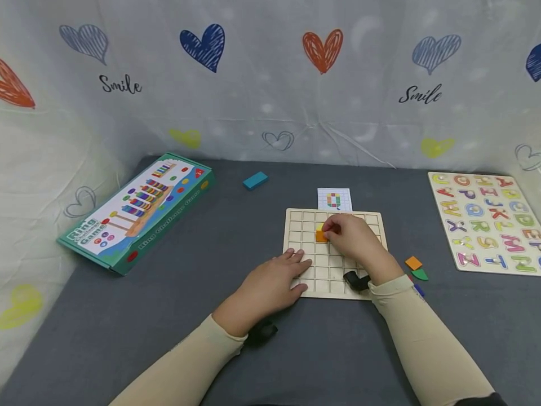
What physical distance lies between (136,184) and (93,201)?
0.327 feet

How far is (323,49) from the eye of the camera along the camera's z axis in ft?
1.53

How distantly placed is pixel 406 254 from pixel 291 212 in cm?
26.9

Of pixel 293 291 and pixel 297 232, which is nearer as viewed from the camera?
pixel 293 291

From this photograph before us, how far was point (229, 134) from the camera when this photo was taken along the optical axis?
2.221ft

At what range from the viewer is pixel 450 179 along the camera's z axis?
0.65 meters

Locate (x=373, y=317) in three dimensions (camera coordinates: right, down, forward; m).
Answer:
(0.191, 0.235, 0.480)

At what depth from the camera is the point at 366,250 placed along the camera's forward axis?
17.63 inches

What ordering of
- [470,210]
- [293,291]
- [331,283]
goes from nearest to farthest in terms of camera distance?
1. [293,291]
2. [331,283]
3. [470,210]

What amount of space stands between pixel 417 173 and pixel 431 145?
0.299 feet

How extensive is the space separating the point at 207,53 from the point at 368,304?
0.59 meters

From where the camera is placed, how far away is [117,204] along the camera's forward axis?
0.61 meters

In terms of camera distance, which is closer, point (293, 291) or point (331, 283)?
point (293, 291)

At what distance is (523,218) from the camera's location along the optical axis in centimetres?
56.0

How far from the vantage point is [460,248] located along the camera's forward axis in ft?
1.75

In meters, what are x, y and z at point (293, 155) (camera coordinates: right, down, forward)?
(0.063, -0.142, 0.719)

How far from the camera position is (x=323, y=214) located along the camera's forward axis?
0.62 meters

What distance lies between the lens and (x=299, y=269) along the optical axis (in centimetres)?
49.3

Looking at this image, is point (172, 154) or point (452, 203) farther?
point (172, 154)

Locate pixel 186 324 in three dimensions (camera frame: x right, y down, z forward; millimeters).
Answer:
(-152, 246, 503)

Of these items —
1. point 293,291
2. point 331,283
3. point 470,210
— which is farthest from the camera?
point 470,210

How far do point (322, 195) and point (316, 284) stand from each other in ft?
0.80

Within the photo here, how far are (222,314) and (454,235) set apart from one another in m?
0.51
